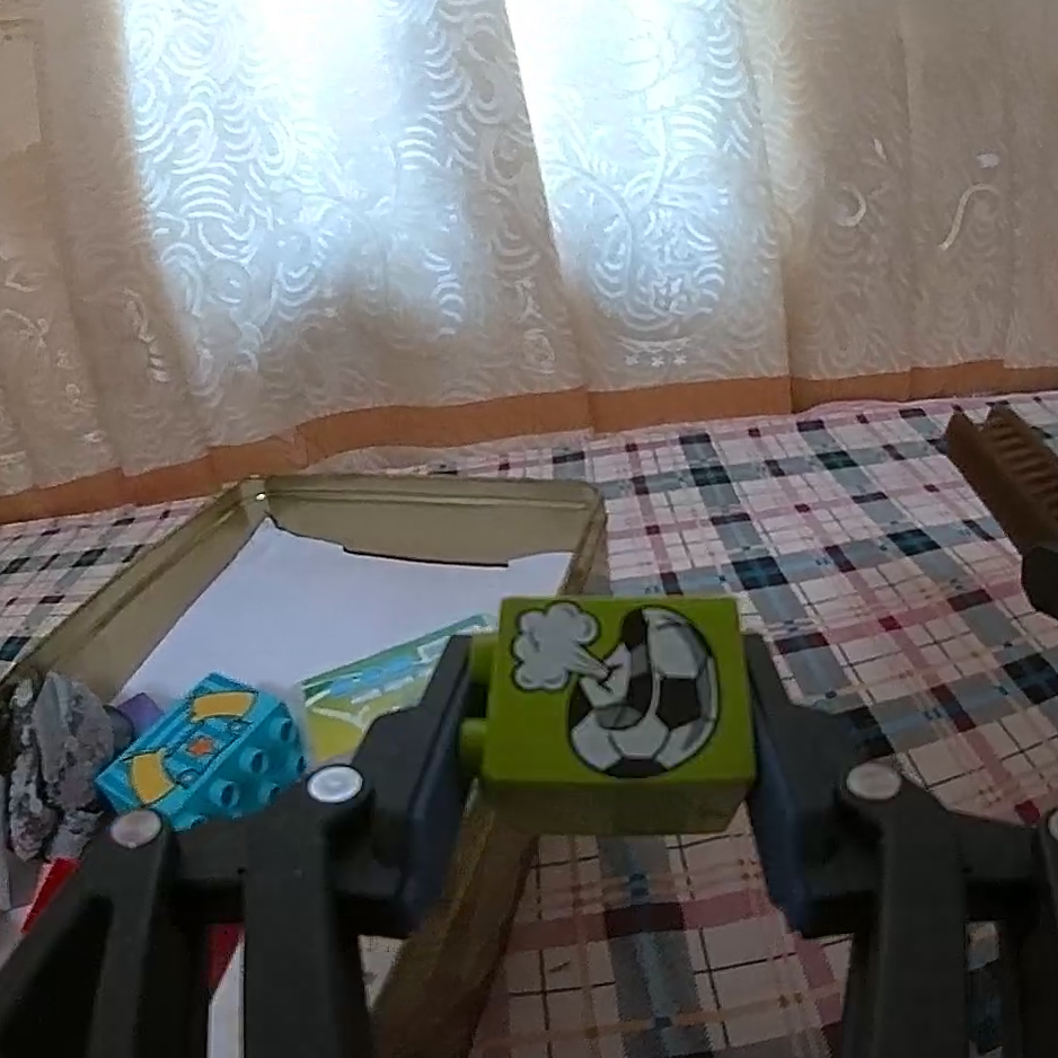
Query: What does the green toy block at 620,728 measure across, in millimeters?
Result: 37 mm
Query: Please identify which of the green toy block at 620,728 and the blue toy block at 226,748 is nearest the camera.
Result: the green toy block
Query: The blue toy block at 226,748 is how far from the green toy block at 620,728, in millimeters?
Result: 154 mm
